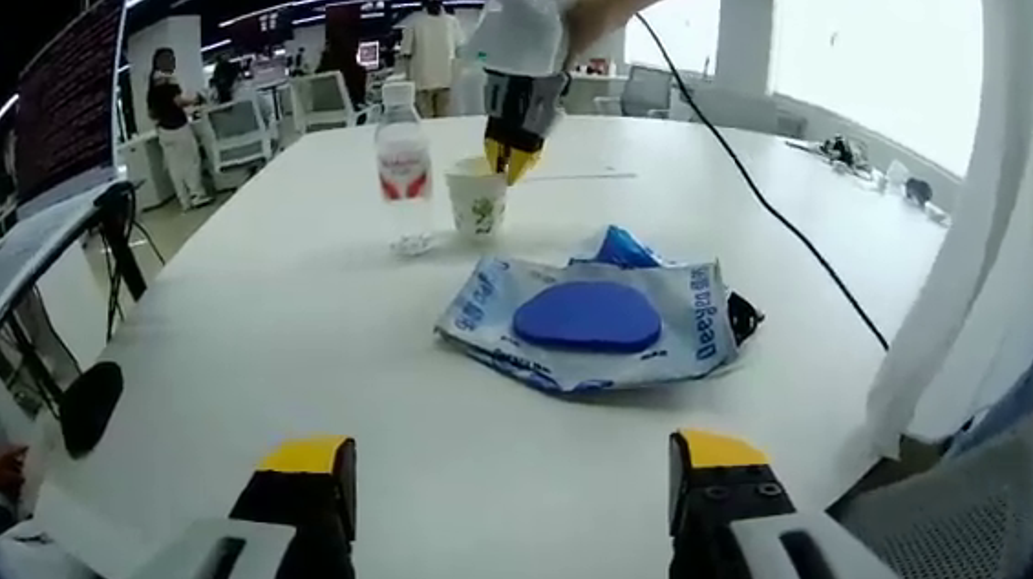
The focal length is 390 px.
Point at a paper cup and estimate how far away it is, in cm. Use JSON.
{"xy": [474, 187], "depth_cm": 37.8}
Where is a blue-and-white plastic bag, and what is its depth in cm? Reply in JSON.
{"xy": [690, 296], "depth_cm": 26.4}
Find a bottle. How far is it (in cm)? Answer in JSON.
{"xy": [401, 141], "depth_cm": 33.8}
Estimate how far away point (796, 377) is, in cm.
24.9
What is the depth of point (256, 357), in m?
0.263
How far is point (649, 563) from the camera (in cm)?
14.6
